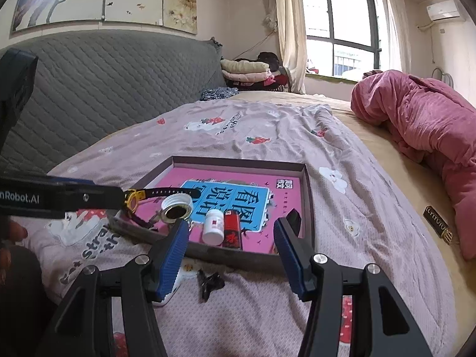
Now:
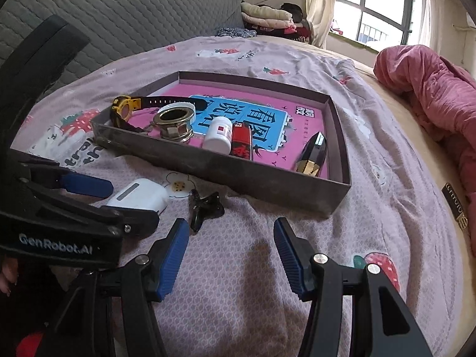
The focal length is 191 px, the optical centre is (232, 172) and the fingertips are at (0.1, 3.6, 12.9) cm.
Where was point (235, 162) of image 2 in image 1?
[228, 251]
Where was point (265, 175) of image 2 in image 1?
[250, 258]
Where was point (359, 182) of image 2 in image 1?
[329, 245]
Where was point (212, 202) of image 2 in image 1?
[215, 279]
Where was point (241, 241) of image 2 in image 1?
[239, 303]
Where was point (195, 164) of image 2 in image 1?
[198, 252]
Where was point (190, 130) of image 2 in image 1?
[191, 222]
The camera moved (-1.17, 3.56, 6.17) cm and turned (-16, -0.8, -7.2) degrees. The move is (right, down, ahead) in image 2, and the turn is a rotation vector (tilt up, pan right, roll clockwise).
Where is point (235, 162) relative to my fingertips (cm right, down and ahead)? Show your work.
Same point in image 1: (228, 251)
Lens distortion: too large to triangulate
Depth by eye ≈ 14.8 cm
Right of the camera = (x - centre x) · depth / focal length = (235 - 232) · 14.8 / 191 = 0.2 cm
Down from the camera = (y - centre y) · depth / focal length = (162 - 172) · 14.8 / 191 = -0.8 cm
Offset = (right, down, depth) - fingertips = (0.2, -0.8, 14.8) - (0.1, 3.6, 12.9) = (0.1, -4.4, 1.9) cm
Between the fingers? no
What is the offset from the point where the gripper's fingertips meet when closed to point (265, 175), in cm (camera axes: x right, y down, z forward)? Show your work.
Same point in image 1: (250, 258)
Lens distortion: too large to triangulate
Depth by eye ≈ 14.7 cm
Right of the camera = (x - centre x) · depth / focal length = (265 - 232) · 14.7 / 191 = 2.5 cm
Down from the camera = (y - centre y) · depth / focal length = (175 - 172) · 14.7 / 191 = 0.2 cm
Offset = (right, down, depth) - fingertips = (2.5, 0.2, 14.7) - (0.1, 3.6, 12.9) = (2.4, -3.4, 1.8) cm
Between the fingers? no
